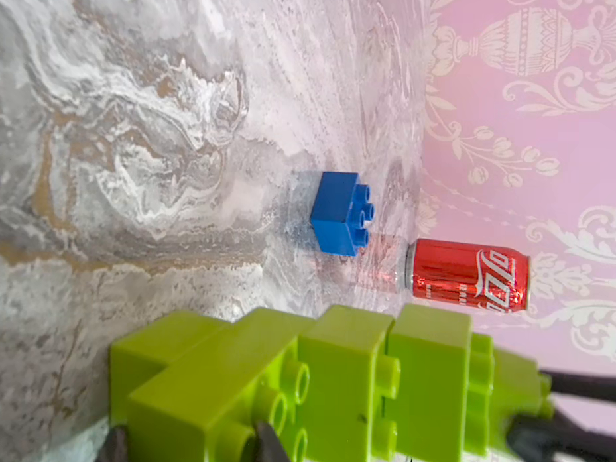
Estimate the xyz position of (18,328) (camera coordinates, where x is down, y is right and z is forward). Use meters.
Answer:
(0.019, -0.059, 0.082)

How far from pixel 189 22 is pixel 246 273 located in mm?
92

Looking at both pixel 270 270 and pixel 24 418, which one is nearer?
pixel 24 418

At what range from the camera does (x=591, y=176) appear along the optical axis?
0.656m

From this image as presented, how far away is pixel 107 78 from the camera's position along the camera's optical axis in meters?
0.098

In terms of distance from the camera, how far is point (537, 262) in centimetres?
68.5

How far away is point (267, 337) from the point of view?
0.123 m

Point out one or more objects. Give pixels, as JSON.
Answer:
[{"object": "stepped lime brick chain", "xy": [339, 394]}]

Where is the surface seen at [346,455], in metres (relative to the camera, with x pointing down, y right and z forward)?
(0.053, 0.008, 0.126)

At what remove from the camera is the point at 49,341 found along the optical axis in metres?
0.090

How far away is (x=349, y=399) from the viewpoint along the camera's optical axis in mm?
124

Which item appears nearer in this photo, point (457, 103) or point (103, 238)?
point (103, 238)

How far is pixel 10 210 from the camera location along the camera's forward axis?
77 mm

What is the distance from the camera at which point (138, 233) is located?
0.115 meters

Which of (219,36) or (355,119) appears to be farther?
(355,119)

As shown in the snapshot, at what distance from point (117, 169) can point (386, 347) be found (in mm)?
93

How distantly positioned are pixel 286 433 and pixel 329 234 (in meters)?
0.147

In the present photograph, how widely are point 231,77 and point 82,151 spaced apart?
0.075 meters
